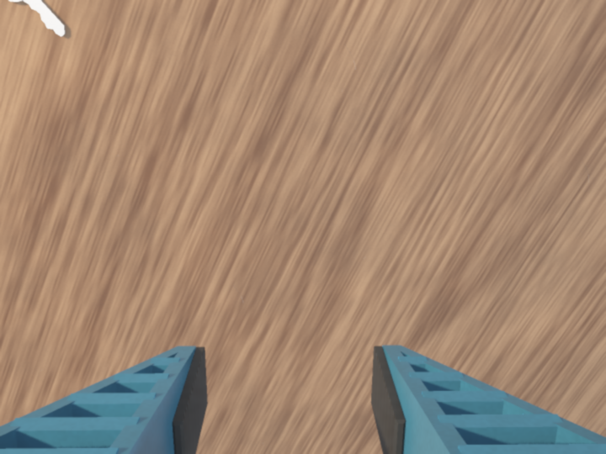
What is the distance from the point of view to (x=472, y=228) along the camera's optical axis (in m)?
0.37

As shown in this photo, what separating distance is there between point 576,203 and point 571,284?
2.38 inches

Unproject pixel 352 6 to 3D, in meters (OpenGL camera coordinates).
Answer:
(0.028, 0.124, -0.316)

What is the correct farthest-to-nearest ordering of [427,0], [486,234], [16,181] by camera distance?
[486,234]
[16,181]
[427,0]

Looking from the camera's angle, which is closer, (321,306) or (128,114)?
(128,114)

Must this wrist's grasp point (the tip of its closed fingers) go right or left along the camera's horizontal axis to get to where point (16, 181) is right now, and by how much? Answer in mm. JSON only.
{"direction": "left", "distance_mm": 173}

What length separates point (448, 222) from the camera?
36.7 cm

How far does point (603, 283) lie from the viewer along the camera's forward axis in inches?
15.35

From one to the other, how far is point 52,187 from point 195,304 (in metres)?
0.12

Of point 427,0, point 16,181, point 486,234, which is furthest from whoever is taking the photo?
point 486,234

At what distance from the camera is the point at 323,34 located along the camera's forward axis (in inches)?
12.64

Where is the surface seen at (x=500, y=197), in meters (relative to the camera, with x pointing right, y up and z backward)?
(0.127, 0.019, -0.363)

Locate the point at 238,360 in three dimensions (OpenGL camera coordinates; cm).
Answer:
(-4.6, -9.5, -39.9)

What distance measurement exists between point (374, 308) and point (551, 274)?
0.12 m

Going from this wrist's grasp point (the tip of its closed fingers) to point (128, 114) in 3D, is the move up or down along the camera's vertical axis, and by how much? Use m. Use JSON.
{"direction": "up", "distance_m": 0.098}

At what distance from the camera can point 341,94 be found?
334 millimetres

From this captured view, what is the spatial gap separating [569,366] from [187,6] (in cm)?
36.0

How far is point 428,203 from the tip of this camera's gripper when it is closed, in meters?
0.26

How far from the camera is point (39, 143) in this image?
1.103 feet

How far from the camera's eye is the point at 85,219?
1.165 feet

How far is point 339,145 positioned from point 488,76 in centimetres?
9.7

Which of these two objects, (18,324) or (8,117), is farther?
(18,324)

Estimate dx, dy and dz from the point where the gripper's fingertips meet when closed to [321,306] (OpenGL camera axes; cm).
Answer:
(1.5, -2.4, -26.8)

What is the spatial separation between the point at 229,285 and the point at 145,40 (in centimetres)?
16.1

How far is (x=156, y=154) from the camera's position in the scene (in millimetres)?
342

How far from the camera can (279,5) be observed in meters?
0.31
